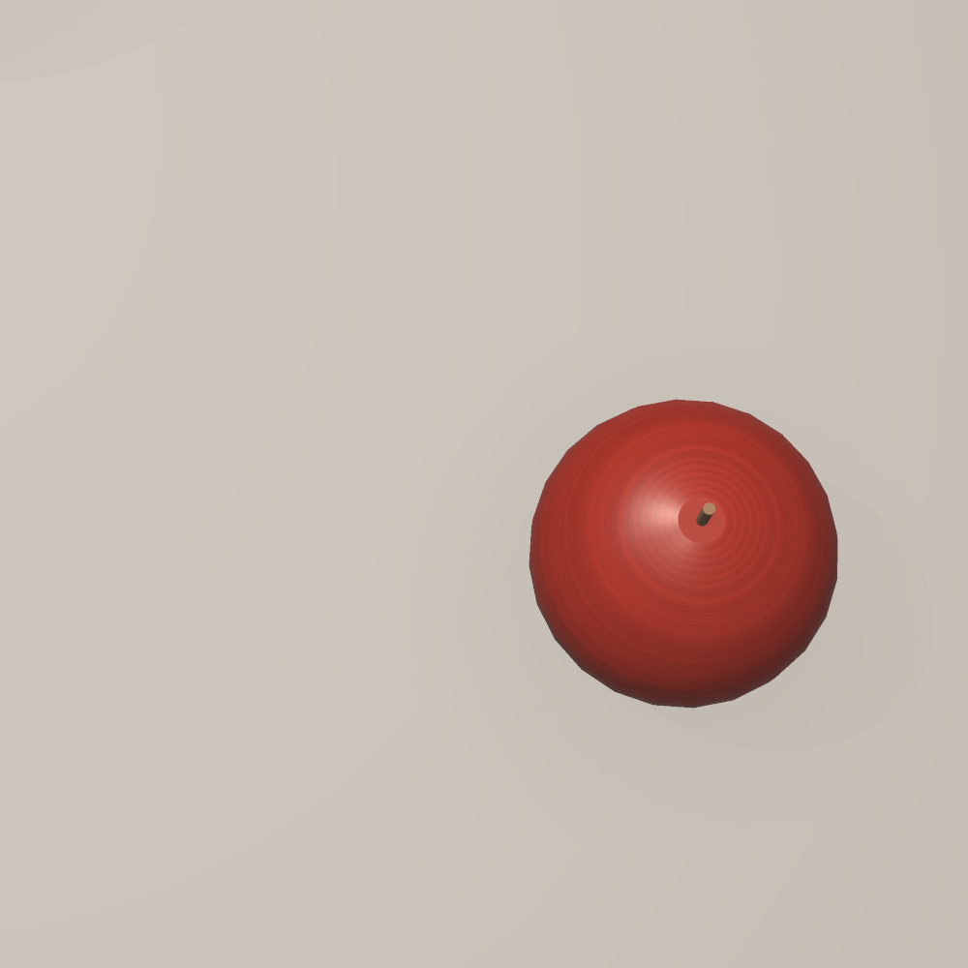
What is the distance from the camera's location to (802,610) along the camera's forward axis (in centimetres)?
33.5

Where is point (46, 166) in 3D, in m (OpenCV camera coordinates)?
(-0.115, -0.084, 0.416)

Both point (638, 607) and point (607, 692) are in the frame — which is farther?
point (607, 692)

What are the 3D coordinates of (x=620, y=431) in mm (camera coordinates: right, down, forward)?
(30, -11, 344)

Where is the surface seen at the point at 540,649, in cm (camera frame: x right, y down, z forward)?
(1.4, 4.0, 38.5)

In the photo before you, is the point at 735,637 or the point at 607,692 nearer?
the point at 735,637

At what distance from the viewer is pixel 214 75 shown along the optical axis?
42.3cm

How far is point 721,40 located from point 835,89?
3.4 centimetres

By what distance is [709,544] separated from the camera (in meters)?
0.33

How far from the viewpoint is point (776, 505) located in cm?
33.2

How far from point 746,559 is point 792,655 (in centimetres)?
3.0

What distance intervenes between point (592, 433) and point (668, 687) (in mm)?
59

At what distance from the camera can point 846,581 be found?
0.39m

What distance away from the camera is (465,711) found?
381mm

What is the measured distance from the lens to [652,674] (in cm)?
33.6

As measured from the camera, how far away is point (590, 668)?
0.35m

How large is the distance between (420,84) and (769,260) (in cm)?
10.4

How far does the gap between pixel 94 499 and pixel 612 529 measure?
139 millimetres

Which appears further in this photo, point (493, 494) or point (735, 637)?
point (493, 494)

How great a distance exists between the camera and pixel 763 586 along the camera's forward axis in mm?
328
